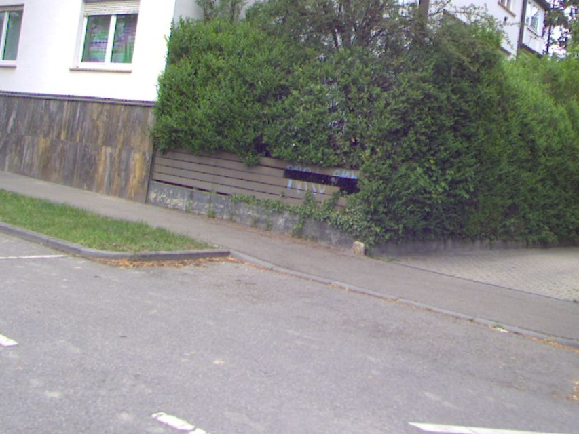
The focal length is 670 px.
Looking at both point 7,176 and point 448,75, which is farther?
point 7,176

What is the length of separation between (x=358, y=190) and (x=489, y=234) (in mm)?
4421

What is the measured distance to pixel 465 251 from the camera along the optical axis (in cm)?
1387

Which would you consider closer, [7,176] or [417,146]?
[417,146]

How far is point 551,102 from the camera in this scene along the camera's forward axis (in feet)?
57.0

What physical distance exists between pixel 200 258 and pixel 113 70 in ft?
25.9

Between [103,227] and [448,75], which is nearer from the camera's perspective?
[103,227]

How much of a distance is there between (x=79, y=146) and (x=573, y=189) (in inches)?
553

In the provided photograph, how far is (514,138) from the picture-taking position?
14580 mm

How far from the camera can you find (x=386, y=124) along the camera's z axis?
35.5 ft

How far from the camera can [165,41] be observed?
46.8 feet

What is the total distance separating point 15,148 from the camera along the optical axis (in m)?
17.7

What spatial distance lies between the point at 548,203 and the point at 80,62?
490 inches

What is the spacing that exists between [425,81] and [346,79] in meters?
1.51

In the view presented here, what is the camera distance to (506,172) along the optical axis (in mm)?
14589

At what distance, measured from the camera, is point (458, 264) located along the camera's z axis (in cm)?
1169

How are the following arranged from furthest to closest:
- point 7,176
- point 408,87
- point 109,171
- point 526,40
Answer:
1. point 526,40
2. point 7,176
3. point 109,171
4. point 408,87

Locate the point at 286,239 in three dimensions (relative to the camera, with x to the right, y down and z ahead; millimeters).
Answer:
(-42, 348, 11633)

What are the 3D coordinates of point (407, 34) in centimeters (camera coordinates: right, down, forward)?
(230, -341, 1265)

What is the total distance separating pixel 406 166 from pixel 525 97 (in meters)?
5.69

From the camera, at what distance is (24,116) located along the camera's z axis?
689 inches

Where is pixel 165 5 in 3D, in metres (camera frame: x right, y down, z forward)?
(-2.63, -4.39, 14.38)

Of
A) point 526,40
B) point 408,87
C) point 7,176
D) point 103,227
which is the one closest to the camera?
point 103,227
